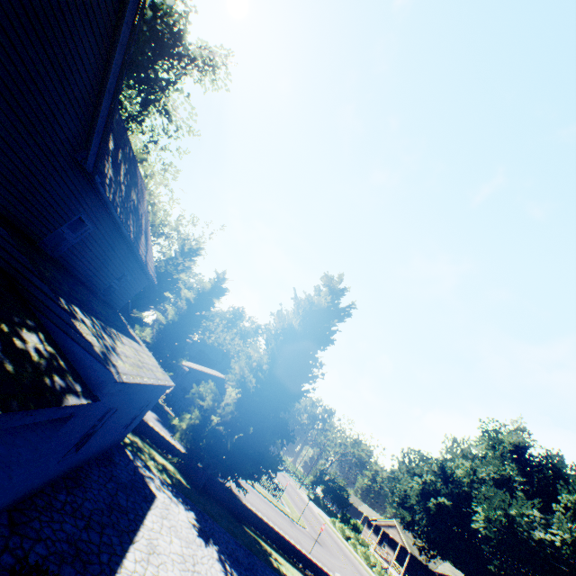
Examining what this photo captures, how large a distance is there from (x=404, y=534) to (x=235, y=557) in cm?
4727

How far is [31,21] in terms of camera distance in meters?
5.28

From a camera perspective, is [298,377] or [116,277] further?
[298,377]

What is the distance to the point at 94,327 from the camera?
25.7 ft

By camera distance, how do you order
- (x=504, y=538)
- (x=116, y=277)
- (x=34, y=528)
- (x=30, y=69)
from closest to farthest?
(x=30, y=69)
(x=34, y=528)
(x=116, y=277)
(x=504, y=538)

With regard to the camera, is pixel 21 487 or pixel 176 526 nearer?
pixel 21 487

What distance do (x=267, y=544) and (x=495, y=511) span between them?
21502mm

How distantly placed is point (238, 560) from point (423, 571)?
164ft

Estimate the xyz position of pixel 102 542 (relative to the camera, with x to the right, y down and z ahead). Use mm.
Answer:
(-4857, 6645, 7527)

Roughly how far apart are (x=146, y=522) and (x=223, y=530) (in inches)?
228

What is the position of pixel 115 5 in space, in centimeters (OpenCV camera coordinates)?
(-371, -608, 621)

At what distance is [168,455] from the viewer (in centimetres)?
1717

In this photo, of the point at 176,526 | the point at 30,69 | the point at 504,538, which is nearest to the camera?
the point at 30,69

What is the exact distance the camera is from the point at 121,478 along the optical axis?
36.7 feet

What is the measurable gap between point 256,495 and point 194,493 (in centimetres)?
1300

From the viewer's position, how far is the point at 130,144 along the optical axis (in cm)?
1549

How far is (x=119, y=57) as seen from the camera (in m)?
6.56

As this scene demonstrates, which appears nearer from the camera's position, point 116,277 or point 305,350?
point 116,277

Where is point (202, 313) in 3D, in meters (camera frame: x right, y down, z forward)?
(-10.86, 3.28, 36.78)

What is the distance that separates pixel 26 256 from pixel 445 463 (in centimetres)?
4660

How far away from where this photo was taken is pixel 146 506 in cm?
1066

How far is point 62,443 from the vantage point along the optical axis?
21.0 ft

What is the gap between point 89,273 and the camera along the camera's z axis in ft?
38.3
